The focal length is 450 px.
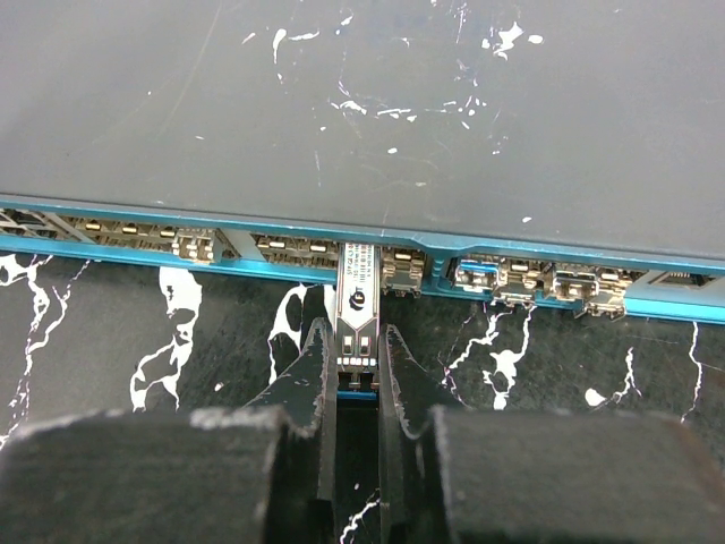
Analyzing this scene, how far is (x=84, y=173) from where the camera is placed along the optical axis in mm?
142

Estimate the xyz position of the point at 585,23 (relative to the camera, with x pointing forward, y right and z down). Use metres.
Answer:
(0.154, 0.077, -0.089)

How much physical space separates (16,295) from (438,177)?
171 mm

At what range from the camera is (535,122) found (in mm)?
140

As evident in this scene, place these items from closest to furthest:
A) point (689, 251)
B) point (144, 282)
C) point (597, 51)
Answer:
point (689, 251)
point (597, 51)
point (144, 282)

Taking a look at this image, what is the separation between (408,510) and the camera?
64 mm

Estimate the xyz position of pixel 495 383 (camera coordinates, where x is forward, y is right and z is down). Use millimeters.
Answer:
(154, 45, 37)

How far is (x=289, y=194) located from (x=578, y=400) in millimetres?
118

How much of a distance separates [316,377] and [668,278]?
0.115 metres

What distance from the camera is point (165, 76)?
155 mm

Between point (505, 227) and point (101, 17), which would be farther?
point (101, 17)

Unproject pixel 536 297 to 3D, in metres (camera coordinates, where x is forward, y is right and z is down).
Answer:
(0.150, 0.058, 0.007)

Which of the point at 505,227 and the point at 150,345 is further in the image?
the point at 150,345

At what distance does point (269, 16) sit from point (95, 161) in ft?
0.267

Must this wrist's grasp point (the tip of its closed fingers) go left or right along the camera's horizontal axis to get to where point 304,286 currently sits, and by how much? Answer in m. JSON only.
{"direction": "left", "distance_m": 0.022}

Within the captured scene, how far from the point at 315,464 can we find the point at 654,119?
0.148 m

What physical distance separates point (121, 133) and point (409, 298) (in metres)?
0.115

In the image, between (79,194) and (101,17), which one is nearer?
(79,194)

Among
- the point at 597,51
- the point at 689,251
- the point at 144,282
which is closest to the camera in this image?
the point at 689,251

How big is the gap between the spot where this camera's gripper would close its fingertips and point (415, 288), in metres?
0.024

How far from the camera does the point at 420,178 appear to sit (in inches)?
5.34

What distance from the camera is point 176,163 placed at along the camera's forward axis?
14.2 centimetres

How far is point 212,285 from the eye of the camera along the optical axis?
0.173 m

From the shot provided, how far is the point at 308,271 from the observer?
0.166m

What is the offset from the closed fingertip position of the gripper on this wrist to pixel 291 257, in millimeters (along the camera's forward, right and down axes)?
(12, -26, -26)

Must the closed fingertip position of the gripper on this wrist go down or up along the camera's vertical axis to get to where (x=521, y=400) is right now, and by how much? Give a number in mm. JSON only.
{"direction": "down", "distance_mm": 23}

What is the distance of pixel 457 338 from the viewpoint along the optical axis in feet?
0.527
